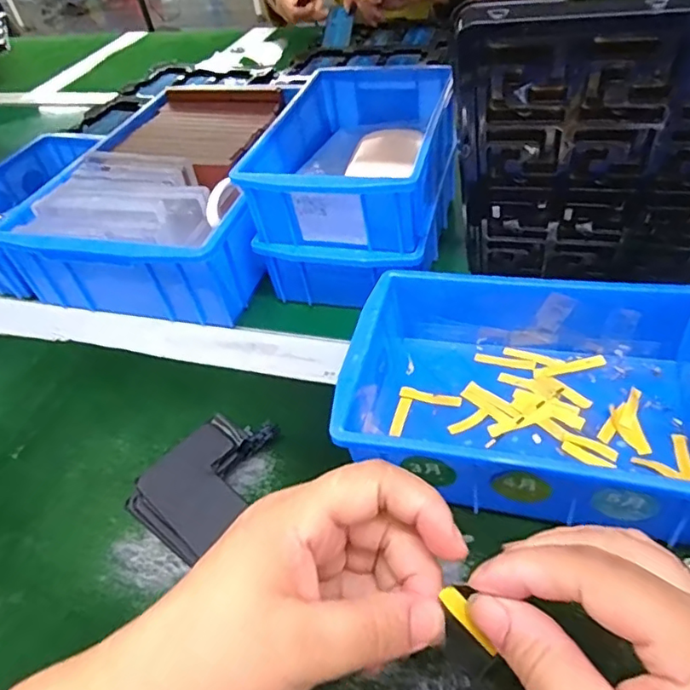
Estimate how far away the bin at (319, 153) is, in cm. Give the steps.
Endpoints: (231, 173), (448, 173)
Physical size ~ 17.6 cm
Size in the image = 448 - 231 = 217 px
Focal length ~ 560 px
Depth = focal length * physical size / size in the image = 560 * 17.6 / 217 = 45.4 cm
